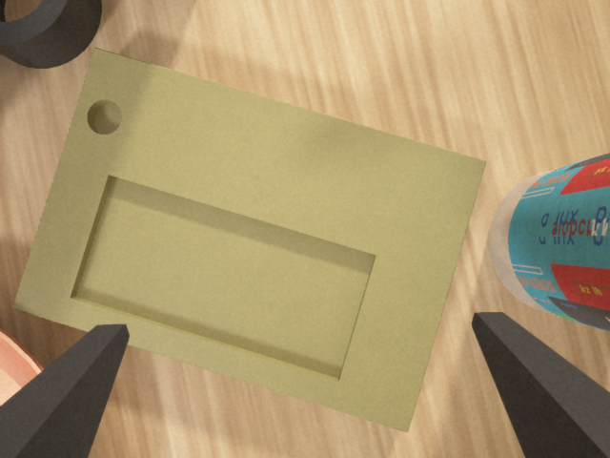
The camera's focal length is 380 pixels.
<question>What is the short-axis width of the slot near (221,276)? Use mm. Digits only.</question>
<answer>47</answer>
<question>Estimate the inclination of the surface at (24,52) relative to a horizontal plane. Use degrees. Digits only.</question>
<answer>90</answer>
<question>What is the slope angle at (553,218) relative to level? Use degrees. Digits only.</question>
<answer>90</answer>
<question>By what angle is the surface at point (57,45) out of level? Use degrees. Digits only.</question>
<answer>90</answer>
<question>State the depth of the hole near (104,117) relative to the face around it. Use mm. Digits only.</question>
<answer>5</answer>
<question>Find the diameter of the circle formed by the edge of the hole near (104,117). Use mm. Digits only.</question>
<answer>13</answer>
